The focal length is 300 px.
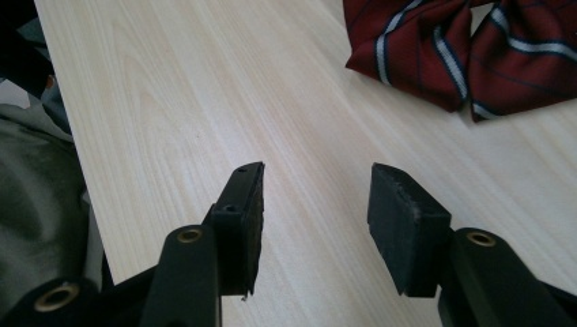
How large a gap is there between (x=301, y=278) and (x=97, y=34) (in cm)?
26.3

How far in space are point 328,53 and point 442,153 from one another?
3.69 inches

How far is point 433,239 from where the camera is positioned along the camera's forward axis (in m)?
0.070

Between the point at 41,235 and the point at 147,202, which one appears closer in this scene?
the point at 147,202

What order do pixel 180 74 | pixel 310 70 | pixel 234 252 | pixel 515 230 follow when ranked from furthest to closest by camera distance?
pixel 180 74
pixel 310 70
pixel 515 230
pixel 234 252

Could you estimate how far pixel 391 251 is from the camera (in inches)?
3.29

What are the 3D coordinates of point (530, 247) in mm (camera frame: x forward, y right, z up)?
(140, 116, -40)

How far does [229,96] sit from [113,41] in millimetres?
128

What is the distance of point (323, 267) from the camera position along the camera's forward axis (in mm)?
162

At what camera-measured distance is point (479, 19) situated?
155 millimetres

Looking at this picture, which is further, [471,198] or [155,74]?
[155,74]

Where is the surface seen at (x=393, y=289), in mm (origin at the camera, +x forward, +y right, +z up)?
(150, 55, -64)

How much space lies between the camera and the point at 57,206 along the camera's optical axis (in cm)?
26.6

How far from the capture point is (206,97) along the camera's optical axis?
210 millimetres

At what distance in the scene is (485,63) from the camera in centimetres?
14.9

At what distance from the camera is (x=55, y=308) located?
0.171ft

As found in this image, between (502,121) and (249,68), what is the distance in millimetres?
156
